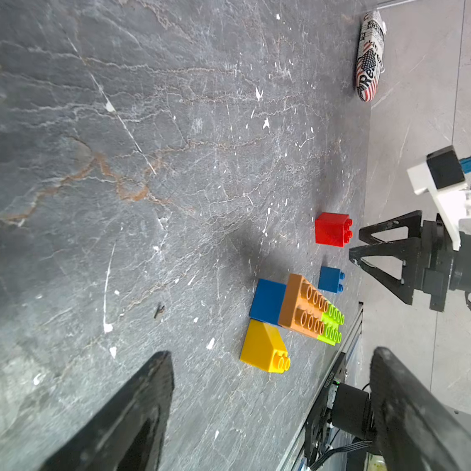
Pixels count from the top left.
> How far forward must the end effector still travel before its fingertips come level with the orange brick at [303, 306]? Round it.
9 centimetres
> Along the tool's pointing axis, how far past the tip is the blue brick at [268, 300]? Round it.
12 centimetres
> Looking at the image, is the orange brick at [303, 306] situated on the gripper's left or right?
Right
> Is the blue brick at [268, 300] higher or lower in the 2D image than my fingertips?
Higher
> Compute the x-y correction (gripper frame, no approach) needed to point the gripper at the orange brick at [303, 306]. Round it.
3 centimetres right; 7 centimetres down
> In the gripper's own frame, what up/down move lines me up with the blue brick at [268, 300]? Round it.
8 centimetres down
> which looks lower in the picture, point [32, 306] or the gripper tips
The gripper tips
